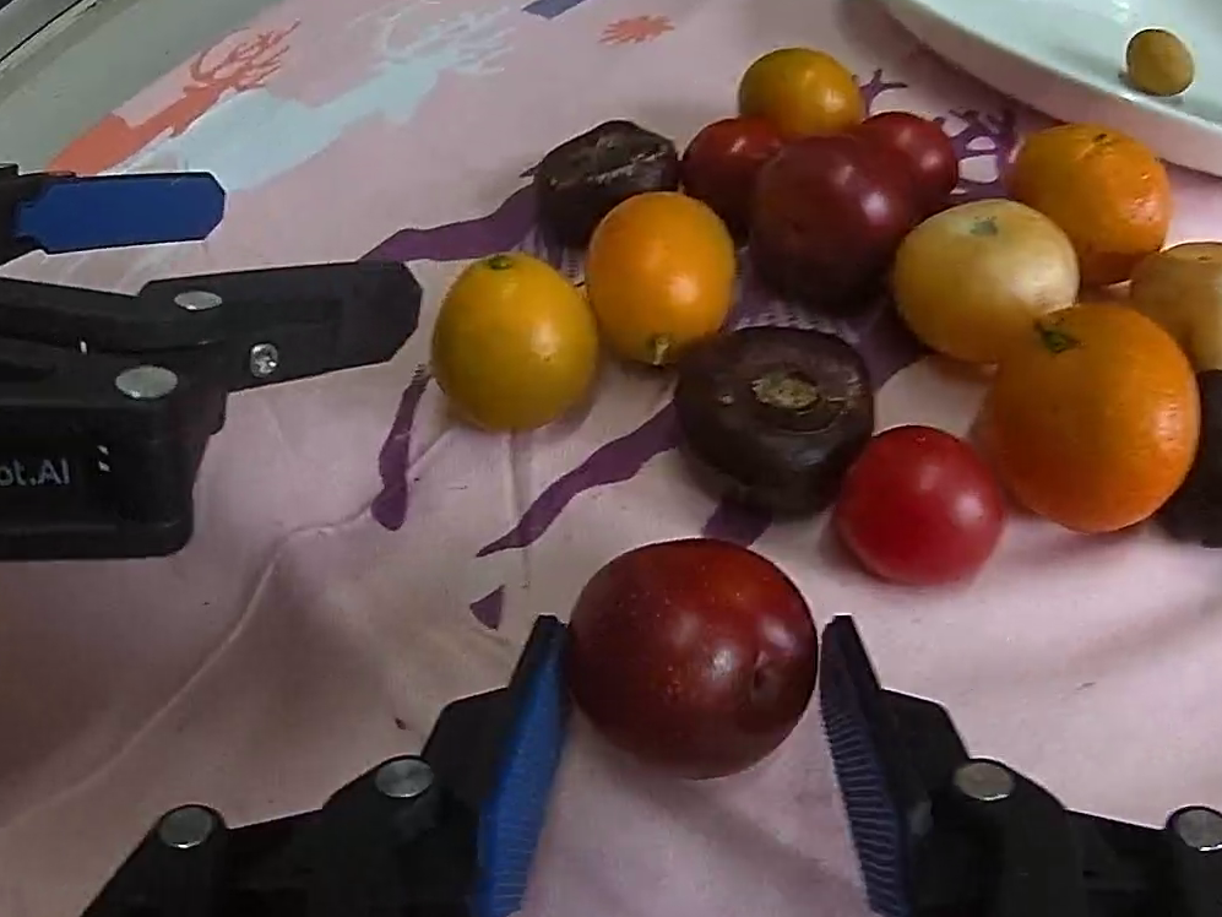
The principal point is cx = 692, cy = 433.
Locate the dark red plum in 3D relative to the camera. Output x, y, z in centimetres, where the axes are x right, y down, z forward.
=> (-0.1, 2.9, 10.4)
